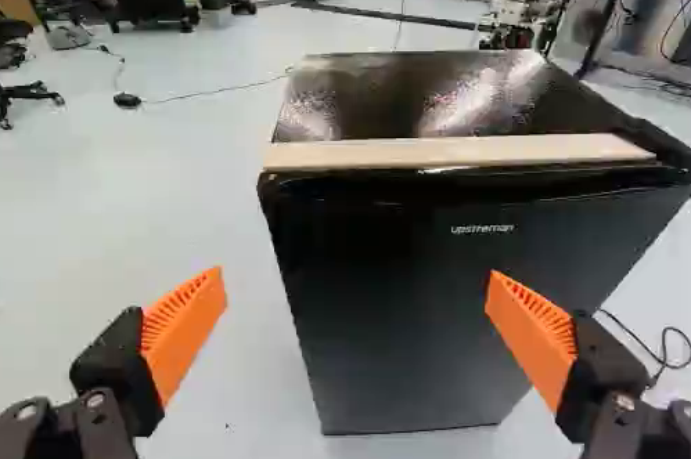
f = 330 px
Prompt: Taking depth into account, what's the distance between the pale strip and the fridge in cm? A rough figure will do.
Response: 19

Prompt: Give an estimate of the overall length of the fridge. Report lengths in cm. A rough figure will do.
Response: 86

Prompt: How broad is the fridge in cm? A rough figure will do.
Response: 47

